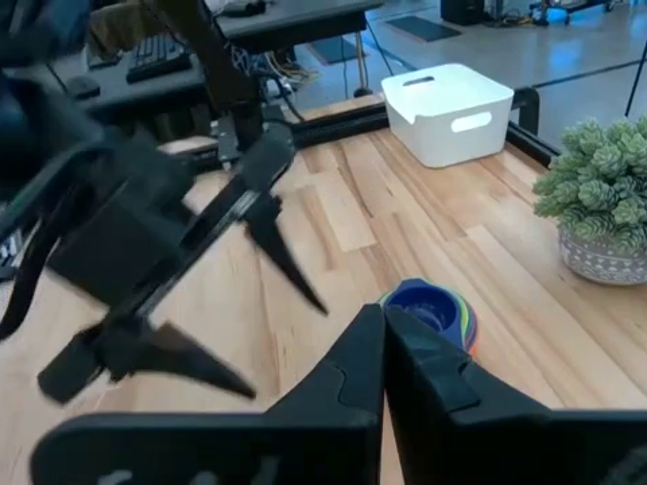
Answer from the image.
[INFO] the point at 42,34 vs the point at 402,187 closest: The point at 42,34.
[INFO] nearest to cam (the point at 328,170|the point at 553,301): The point at 553,301.
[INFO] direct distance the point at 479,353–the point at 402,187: 0.290 meters.
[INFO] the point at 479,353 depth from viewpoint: 0.355 meters.
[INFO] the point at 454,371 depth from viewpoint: 0.068 meters.
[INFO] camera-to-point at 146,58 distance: 1.172 meters.
